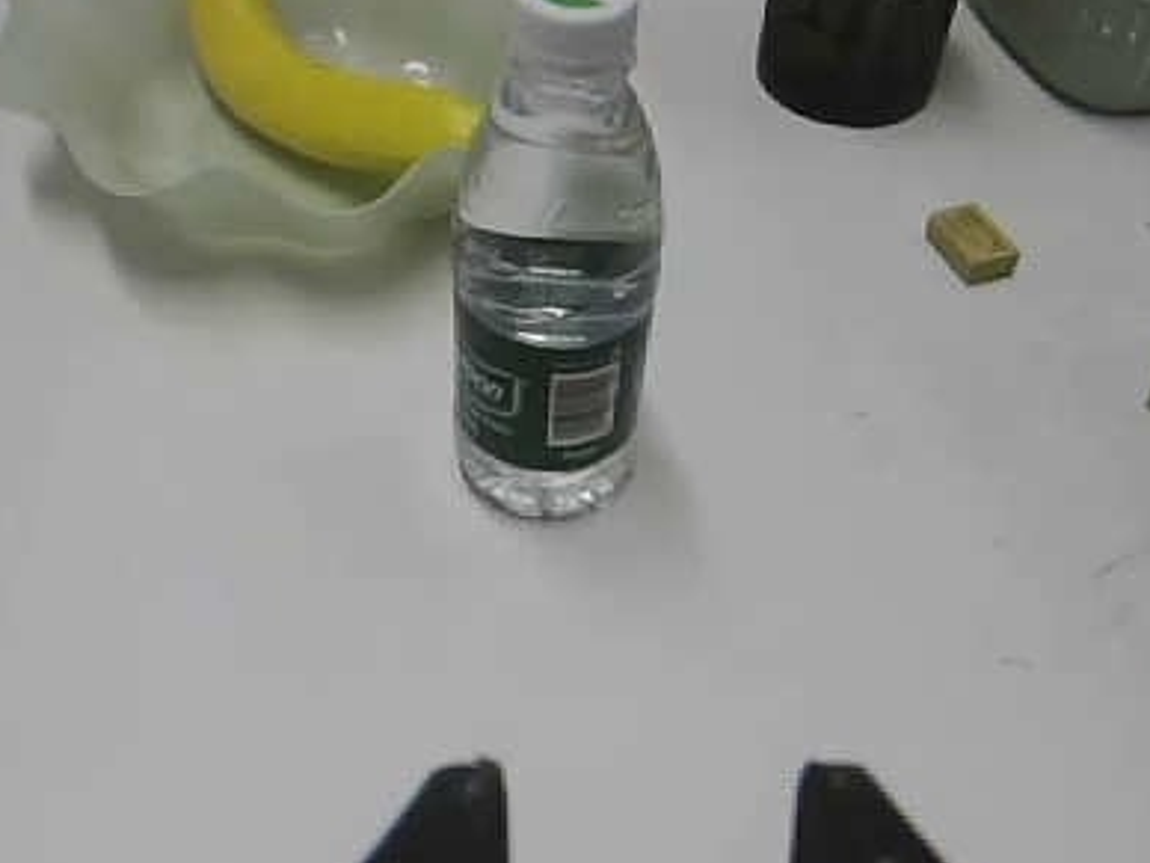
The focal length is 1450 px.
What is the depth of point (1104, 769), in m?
0.41
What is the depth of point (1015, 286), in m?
0.55
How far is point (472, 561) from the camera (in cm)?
44.6
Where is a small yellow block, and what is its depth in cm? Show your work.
Location: (964, 235)
Edges: (944, 211), (1001, 276)
Size in the image = √((1001 − 944)² + (276 − 211)²) = 86 px
Real size ≈ 3.4 cm
Distance = focal length × real size / size in the image = 1450 × 3.4 / 86 = 57.3 cm
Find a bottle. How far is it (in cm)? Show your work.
Location: (558, 206)
Edges: (454, 238), (659, 238)
Size in the image = 659 − 454 = 205 px
Real size ≈ 5.5 cm
Distance = focal length × real size / size in the image = 1450 × 5.5 / 205 = 38.9 cm
